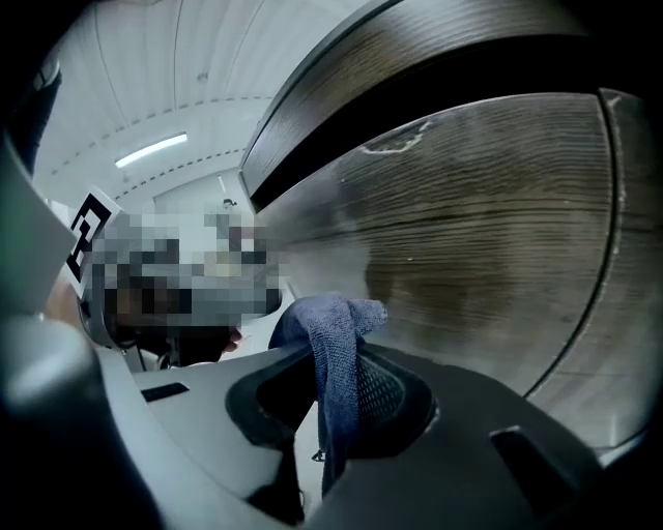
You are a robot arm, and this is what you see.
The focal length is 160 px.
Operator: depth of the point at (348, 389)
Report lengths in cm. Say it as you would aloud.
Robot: eight centimetres
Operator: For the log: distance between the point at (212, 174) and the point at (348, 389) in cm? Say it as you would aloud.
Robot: four hundred eighty-two centimetres
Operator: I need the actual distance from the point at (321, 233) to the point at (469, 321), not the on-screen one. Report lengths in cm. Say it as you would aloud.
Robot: sixteen centimetres
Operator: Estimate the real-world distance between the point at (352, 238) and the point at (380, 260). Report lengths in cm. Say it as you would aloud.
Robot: three centimetres
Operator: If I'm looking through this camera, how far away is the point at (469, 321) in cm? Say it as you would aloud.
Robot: ten centimetres
